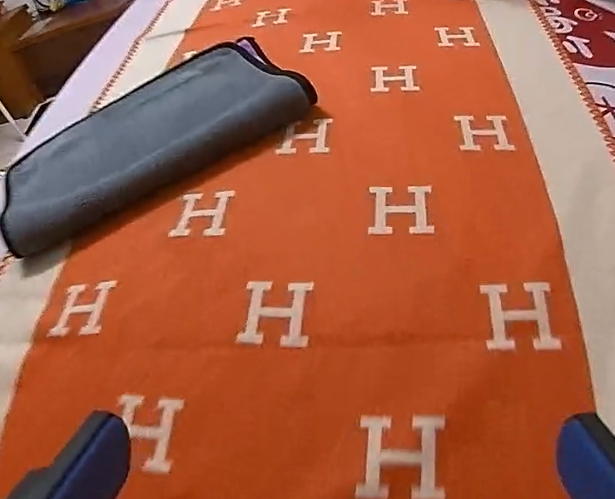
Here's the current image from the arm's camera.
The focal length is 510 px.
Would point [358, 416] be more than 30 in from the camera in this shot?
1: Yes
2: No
2
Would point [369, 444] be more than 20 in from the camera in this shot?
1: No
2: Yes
1
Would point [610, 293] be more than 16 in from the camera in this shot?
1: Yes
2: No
2
